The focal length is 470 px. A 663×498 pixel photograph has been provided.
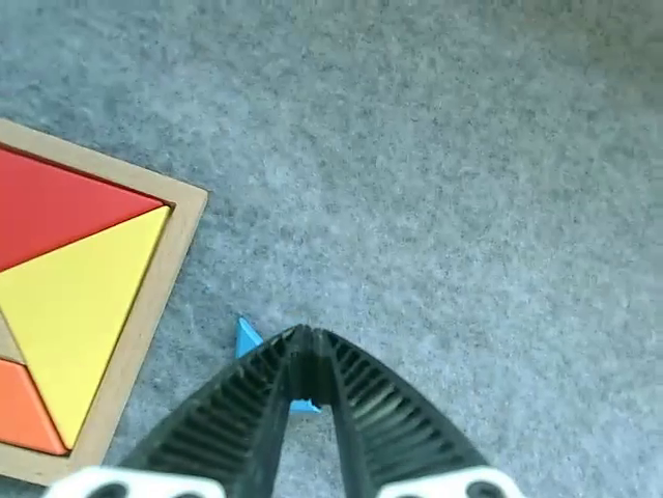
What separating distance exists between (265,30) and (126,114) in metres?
0.082

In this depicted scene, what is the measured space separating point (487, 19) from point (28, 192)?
257mm

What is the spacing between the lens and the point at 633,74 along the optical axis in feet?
0.991

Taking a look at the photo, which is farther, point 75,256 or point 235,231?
point 235,231

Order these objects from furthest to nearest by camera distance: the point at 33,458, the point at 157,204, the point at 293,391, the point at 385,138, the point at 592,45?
the point at 592,45 → the point at 385,138 → the point at 157,204 → the point at 33,458 → the point at 293,391

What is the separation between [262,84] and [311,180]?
0.053 meters

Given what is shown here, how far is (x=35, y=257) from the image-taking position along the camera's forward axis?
0.173 meters

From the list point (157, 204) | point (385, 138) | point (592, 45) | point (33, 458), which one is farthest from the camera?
point (592, 45)

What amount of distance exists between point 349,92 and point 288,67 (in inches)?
1.30

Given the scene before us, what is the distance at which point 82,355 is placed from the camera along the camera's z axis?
0.554 feet

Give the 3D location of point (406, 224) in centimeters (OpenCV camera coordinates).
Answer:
(3.0, -1.2, 22.9)

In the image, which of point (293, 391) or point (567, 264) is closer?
point (293, 391)

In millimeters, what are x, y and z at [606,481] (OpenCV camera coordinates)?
(124, 110, 221)

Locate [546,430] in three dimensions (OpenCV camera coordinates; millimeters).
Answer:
(94, 84, 220)

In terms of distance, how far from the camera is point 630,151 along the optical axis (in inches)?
11.11

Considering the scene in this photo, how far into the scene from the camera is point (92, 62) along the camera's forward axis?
0.683ft

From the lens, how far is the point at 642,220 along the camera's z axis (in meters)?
0.270

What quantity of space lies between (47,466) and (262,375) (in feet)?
0.361

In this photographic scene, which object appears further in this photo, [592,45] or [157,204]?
[592,45]

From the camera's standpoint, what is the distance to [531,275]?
0.241 meters

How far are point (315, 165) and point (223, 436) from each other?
15.8 cm

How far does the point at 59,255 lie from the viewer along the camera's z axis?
0.175 meters

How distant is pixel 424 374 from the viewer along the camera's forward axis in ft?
0.694
